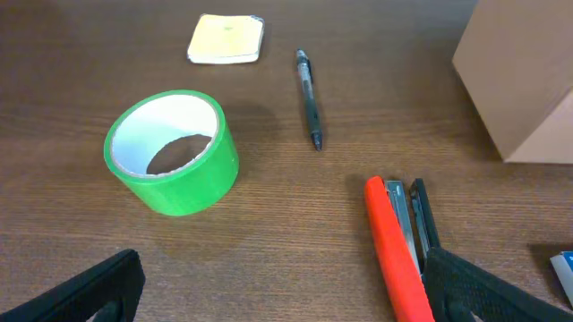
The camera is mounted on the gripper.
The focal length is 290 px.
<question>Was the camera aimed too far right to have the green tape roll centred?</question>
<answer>Yes</answer>
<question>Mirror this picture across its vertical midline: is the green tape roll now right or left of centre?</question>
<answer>Right</answer>
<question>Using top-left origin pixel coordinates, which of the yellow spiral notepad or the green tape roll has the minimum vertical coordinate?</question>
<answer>The yellow spiral notepad</answer>
